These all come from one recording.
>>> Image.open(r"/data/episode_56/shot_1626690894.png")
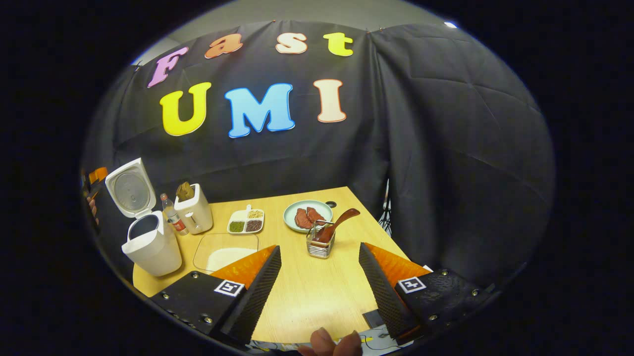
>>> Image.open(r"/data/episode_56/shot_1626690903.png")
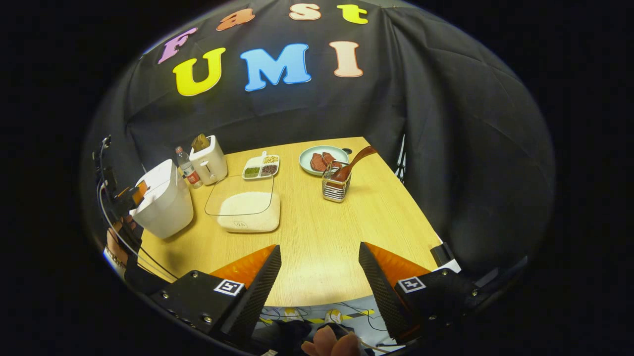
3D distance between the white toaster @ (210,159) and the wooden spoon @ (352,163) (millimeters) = 532
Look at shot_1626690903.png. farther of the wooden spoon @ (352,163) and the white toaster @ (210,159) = white toaster
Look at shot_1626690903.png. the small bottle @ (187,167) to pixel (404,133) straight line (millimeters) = 1128
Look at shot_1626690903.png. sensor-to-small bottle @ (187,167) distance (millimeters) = 502
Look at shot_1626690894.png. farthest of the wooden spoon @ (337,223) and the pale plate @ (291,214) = pale plate
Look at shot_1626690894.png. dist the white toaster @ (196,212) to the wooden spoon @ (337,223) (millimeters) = 532
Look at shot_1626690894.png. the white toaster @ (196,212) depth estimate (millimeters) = 476
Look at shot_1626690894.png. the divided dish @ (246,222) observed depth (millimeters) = 590
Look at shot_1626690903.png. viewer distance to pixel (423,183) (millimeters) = 754
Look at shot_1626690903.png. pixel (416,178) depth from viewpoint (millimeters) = 778
